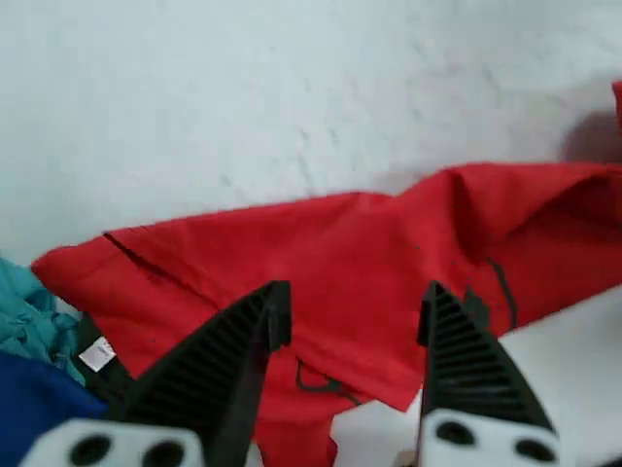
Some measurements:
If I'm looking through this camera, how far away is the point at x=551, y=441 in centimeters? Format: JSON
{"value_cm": 7.3}

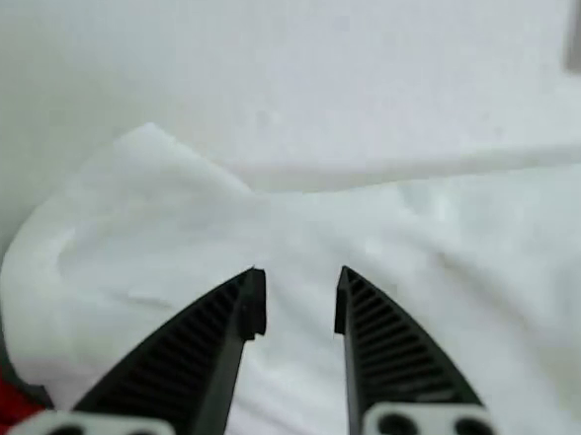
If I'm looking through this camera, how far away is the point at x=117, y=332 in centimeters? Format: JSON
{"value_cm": 19.6}

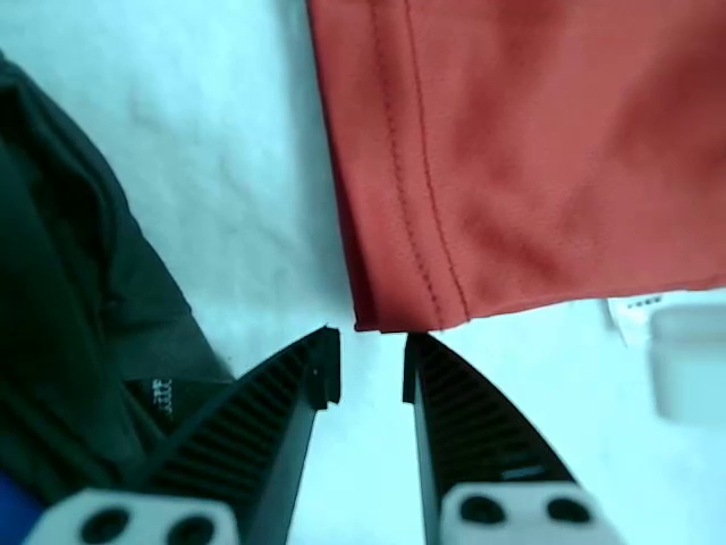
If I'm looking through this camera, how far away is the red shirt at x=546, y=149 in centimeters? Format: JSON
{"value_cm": 12.3}

